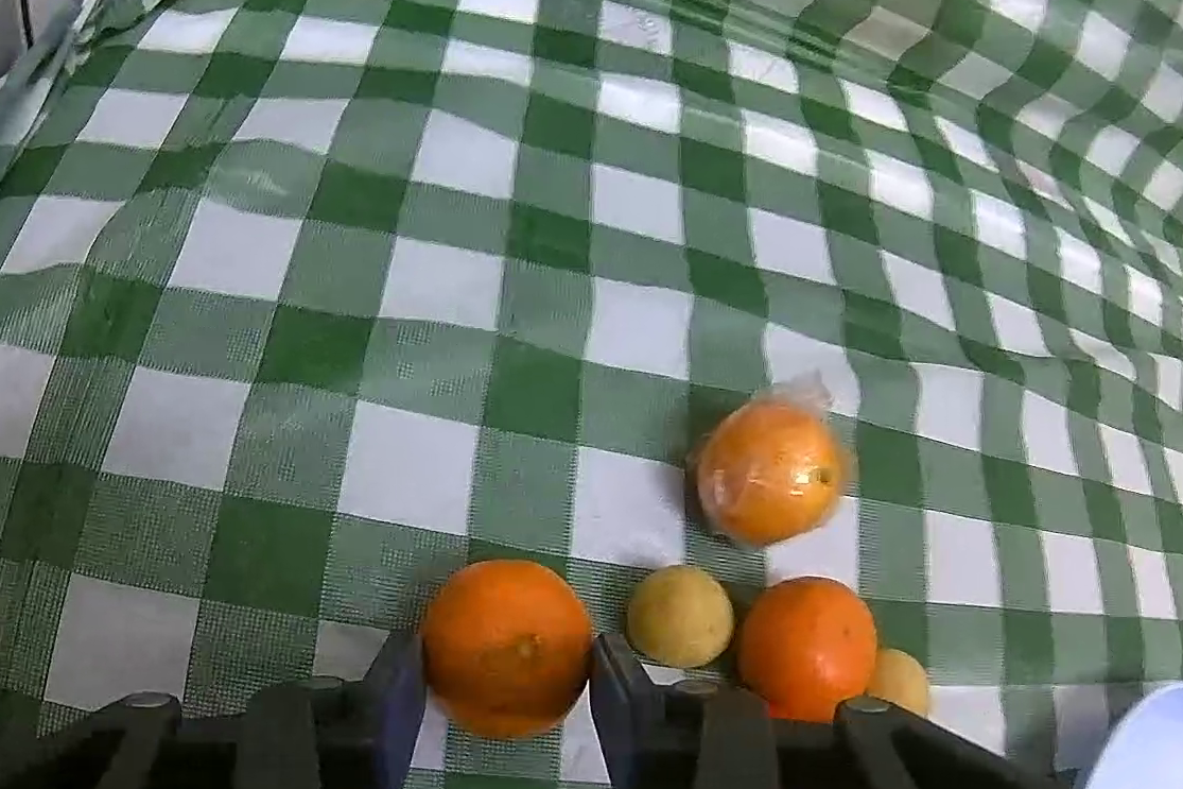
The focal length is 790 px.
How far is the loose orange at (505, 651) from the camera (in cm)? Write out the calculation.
Actual size ≈ 3.5 cm
Edges: (505, 560), (505, 739)
Apparent size = 739 - 560 = 179 px
Distance from the camera = focal length * actual size / apparent size = 790 * 3.5 / 179 = 15.4 cm
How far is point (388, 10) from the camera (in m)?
0.285
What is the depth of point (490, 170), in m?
0.252
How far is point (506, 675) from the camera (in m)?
0.141
